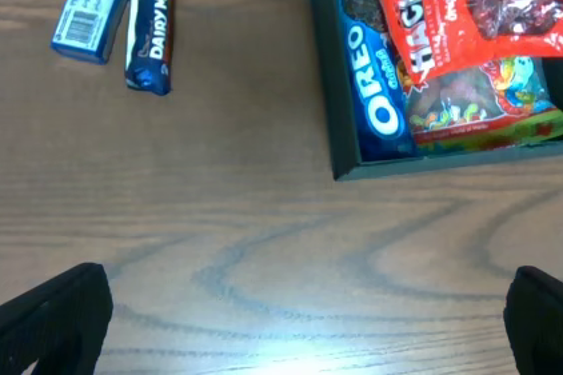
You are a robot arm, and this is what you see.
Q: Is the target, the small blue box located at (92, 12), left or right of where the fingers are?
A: left
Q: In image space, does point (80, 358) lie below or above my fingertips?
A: below
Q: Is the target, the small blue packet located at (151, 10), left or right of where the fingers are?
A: left
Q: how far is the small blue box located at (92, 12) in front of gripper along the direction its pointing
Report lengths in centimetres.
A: 27.4 centimetres
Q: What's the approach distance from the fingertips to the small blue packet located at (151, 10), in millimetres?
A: 276 millimetres
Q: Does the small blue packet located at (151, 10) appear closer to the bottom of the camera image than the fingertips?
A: no
